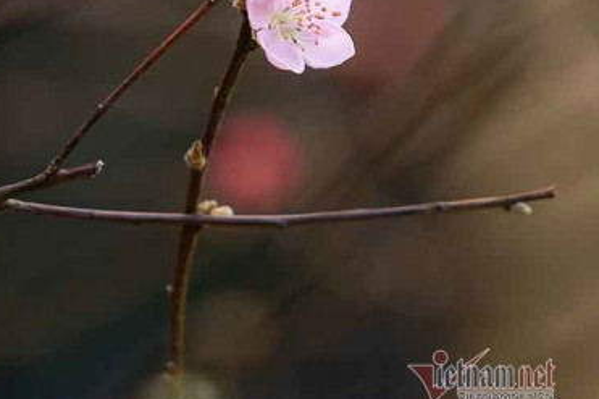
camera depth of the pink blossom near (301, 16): 17.9 inches
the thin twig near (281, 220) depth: 16.8 inches
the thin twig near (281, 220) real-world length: 6.1 inches
